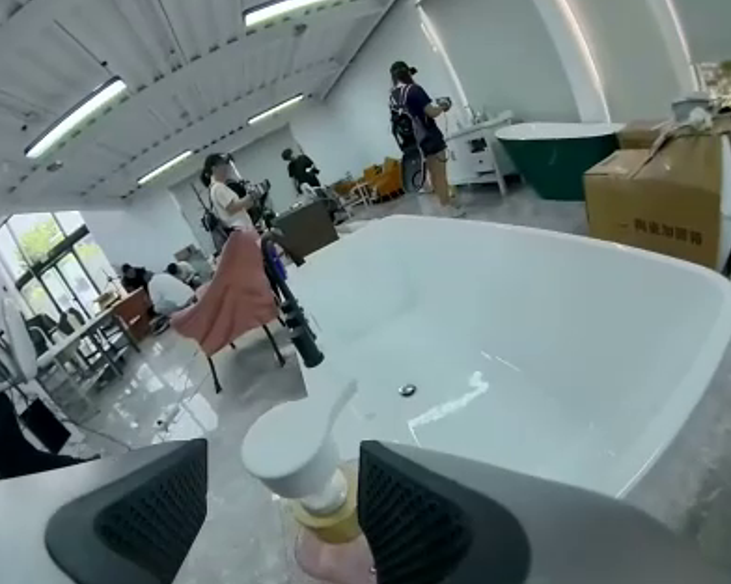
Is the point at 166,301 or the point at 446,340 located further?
the point at 166,301

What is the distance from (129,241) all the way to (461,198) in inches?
214.92

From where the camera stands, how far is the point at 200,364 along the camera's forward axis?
85.38 inches

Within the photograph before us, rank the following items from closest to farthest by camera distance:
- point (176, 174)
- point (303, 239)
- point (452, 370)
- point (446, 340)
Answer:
1. point (452, 370)
2. point (446, 340)
3. point (303, 239)
4. point (176, 174)

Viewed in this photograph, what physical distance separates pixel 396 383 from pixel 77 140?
14.038 ft

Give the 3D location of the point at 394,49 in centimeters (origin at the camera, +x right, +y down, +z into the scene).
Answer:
(66.0, -370.2, 368.0)

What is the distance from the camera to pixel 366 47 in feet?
13.273

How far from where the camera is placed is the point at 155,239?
13.444ft

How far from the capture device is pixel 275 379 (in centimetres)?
170.5

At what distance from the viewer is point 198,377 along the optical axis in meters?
1.967

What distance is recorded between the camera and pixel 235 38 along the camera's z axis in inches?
94.75

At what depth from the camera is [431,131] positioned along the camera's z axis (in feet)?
8.913

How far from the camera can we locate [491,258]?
100.2 centimetres

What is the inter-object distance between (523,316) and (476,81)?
3602mm

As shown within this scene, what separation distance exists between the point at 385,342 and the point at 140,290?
4.314 m

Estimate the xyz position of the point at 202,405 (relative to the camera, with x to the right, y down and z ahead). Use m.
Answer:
(-1.085, 0.800, 1.615)

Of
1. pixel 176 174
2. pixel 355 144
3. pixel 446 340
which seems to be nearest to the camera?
pixel 446 340

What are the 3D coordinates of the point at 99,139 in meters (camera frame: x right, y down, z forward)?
(-3.267, -2.085, 2.302)

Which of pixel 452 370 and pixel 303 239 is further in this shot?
pixel 303 239

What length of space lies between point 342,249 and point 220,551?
4.999 feet

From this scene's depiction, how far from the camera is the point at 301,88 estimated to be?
4548 millimetres

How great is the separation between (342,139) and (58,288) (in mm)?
6706

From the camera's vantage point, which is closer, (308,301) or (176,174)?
(308,301)
